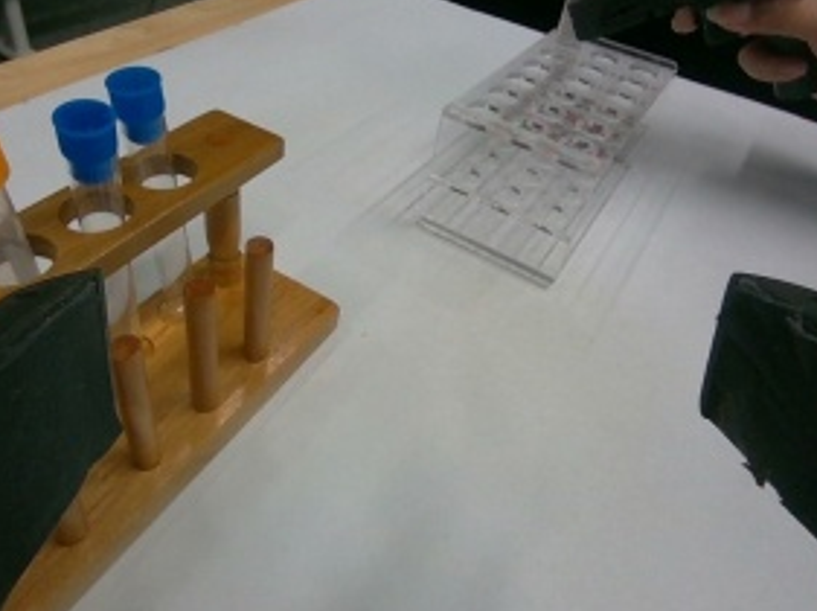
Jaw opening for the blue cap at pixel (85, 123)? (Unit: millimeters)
roughly 14 mm
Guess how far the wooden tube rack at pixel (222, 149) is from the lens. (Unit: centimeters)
It's about 23 cm away.
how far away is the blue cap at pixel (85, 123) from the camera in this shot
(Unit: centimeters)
I'd say 17 cm.
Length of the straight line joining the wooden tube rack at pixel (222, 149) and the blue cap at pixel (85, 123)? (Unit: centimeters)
Around 7 cm, point to point.
